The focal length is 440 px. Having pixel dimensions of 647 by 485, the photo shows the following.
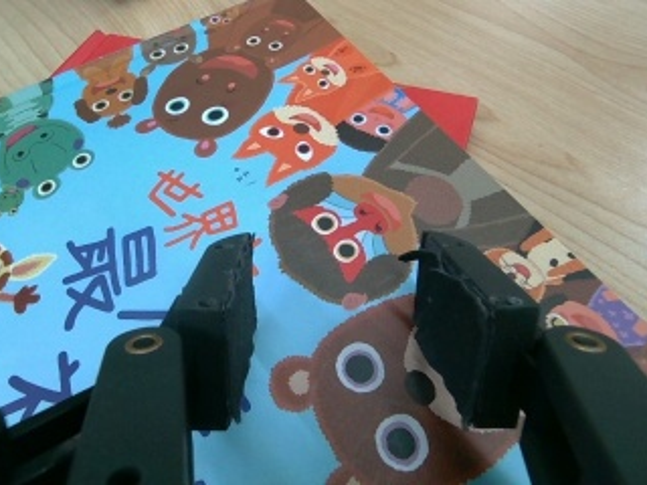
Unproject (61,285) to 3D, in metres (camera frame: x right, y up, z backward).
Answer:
(-0.074, -0.012, -0.120)

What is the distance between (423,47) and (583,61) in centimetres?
6.6

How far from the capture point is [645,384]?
59mm

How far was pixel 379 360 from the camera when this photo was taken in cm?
10.6

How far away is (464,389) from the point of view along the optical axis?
0.07m

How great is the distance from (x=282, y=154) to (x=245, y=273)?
0.217ft

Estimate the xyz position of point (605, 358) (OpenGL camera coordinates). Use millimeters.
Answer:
(40, -16, -64)

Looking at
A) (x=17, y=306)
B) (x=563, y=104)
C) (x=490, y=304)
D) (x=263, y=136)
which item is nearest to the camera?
(x=490, y=304)

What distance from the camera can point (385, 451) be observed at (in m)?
0.10

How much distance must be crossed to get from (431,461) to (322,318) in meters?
0.04

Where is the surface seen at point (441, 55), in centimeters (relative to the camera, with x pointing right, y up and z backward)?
(5.2, 8.2, -19.5)

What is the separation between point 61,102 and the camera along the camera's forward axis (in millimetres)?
160

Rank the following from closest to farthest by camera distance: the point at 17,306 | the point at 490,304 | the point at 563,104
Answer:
the point at 490,304 → the point at 17,306 → the point at 563,104

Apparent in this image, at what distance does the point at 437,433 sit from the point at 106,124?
5.66 inches

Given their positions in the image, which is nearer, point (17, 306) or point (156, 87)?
point (17, 306)

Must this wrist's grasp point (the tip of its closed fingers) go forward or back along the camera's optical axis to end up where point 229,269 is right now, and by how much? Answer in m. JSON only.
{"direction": "back", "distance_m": 0.034}

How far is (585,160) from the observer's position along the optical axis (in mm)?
161

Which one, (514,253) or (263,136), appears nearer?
(514,253)

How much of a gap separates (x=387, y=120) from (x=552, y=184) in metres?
0.06

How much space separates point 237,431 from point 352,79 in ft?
0.40

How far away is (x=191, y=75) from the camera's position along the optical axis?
0.539ft

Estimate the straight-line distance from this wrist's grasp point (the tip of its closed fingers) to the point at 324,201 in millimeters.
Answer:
26

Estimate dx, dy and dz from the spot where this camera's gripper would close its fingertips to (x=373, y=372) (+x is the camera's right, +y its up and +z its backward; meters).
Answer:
(0.009, -0.024, 0.008)

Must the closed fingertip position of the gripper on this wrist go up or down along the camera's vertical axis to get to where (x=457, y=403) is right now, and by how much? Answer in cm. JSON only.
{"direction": "down", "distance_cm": 2.2}

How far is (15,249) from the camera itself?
0.13 metres

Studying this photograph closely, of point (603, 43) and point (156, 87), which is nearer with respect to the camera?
point (156, 87)

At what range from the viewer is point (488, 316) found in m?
0.07
